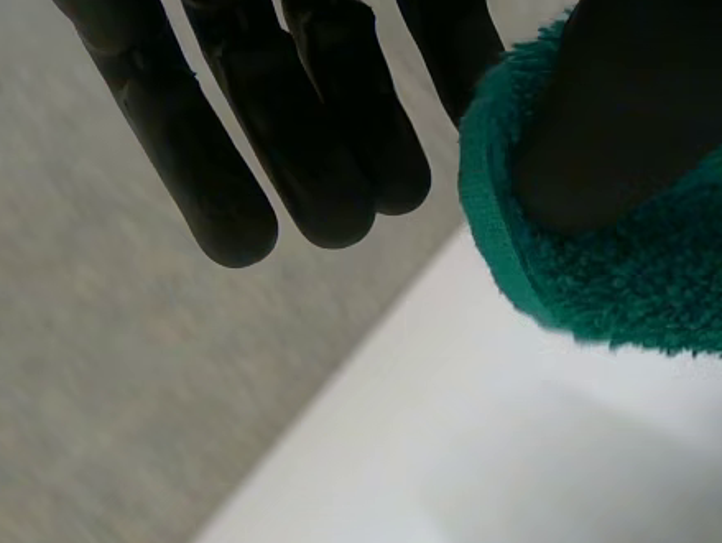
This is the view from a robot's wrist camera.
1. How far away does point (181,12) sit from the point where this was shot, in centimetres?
~54.8 cm
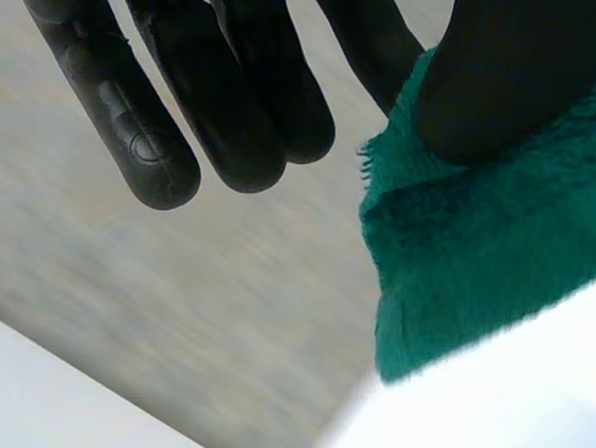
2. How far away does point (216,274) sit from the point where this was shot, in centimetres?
~69.8 cm
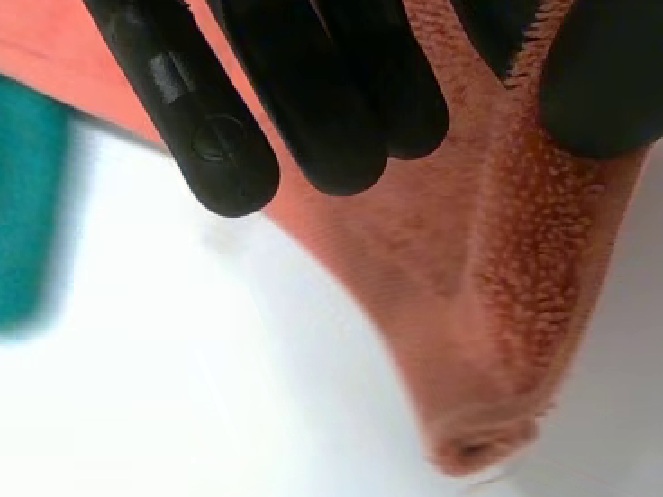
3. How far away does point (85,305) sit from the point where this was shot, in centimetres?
~31.4 cm
